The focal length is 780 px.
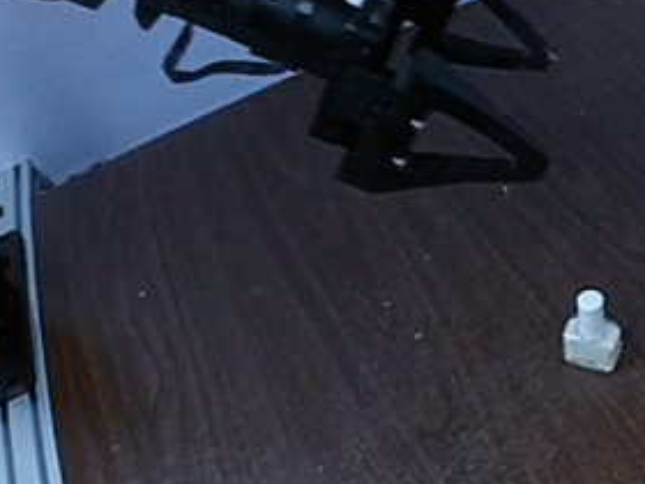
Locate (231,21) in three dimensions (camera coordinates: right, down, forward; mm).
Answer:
(-42, -95, 337)

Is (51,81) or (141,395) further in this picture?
(51,81)

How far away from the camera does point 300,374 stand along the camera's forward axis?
559mm

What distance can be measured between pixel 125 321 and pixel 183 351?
70 millimetres

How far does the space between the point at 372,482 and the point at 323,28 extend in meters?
0.294

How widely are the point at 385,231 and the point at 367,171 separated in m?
0.307

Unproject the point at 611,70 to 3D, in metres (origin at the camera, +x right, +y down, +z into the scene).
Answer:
(0.267, -0.160, 0.680)

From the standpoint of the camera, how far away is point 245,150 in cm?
74.7

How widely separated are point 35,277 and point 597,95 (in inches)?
21.60

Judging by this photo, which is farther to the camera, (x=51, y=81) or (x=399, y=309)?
(x=51, y=81)

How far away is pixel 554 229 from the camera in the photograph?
57.7 centimetres

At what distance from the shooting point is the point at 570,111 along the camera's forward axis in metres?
0.660

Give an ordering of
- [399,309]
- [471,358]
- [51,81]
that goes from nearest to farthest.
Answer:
[471,358]
[399,309]
[51,81]

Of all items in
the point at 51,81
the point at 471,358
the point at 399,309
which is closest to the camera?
the point at 471,358

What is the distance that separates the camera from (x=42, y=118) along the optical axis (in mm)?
823

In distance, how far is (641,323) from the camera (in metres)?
0.501

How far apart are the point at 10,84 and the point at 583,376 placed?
63.8 centimetres

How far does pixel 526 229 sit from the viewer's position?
585 mm

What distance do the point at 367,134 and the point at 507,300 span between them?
0.273 metres

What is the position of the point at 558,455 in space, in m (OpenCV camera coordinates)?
(0.142, 0.135, 0.459)

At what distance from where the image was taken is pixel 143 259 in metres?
0.685

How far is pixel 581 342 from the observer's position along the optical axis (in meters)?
0.476
